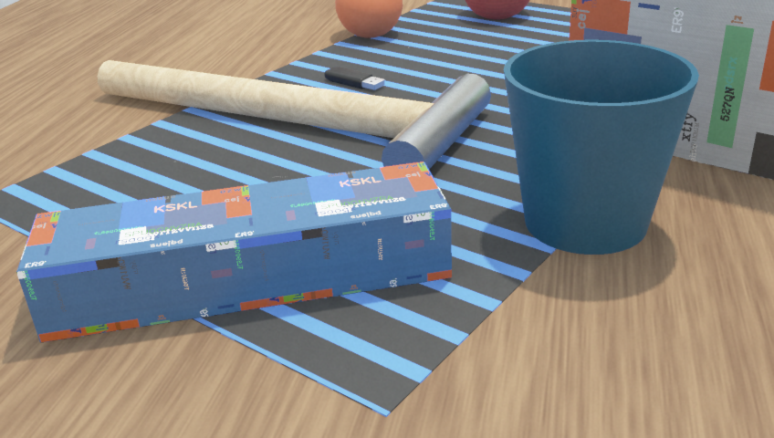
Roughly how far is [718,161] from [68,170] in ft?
1.253

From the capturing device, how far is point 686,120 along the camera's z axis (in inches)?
17.93

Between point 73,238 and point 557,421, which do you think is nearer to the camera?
point 557,421

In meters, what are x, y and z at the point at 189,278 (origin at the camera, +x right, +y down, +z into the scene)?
(-0.084, 0.026, 0.345)

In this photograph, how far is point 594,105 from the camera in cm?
33.5

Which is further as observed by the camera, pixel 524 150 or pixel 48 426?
pixel 524 150

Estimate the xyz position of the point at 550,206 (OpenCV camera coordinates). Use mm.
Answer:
(77, -6, 378)

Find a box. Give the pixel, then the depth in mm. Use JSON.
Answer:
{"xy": [234, 250], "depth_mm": 343}

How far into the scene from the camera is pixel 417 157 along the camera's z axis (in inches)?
17.51

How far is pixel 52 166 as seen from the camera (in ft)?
1.643

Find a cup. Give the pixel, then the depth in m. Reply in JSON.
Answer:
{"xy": [595, 147], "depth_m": 0.347}

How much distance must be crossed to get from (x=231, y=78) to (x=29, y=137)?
0.460ft

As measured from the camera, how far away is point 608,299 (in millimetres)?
356

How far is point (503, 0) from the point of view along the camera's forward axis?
0.686 meters

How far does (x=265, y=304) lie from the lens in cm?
36.0

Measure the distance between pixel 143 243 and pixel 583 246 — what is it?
0.200 metres

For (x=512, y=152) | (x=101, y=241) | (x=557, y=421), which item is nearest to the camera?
(x=557, y=421)

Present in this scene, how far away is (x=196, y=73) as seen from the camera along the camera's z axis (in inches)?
21.96
